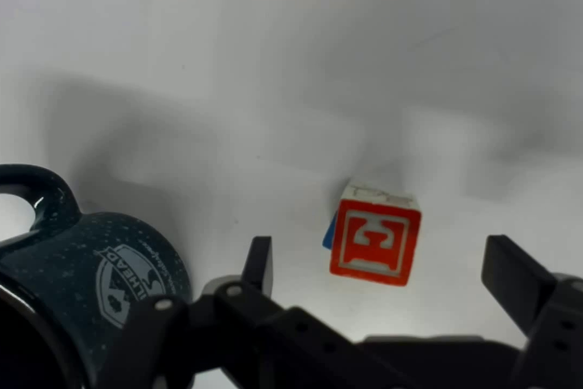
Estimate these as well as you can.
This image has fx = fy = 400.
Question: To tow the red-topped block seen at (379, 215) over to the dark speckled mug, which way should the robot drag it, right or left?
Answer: left

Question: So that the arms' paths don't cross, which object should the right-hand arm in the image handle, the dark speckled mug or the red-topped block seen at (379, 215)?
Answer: the red-topped block

